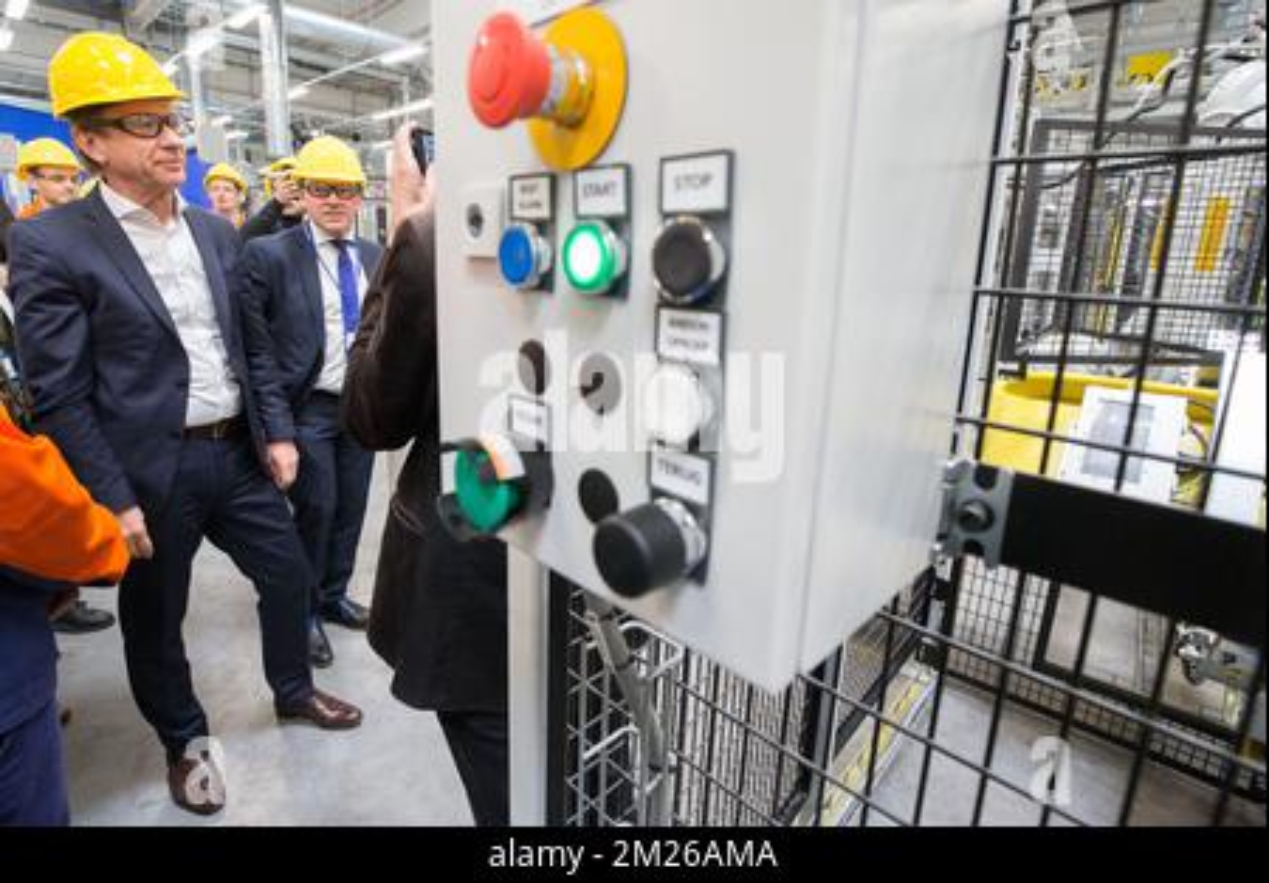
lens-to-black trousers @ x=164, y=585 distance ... 2.01 m.
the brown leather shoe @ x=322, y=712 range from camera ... 2.37 m.
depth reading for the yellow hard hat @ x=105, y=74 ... 1.77 m.
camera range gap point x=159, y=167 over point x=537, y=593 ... 0.74 m.
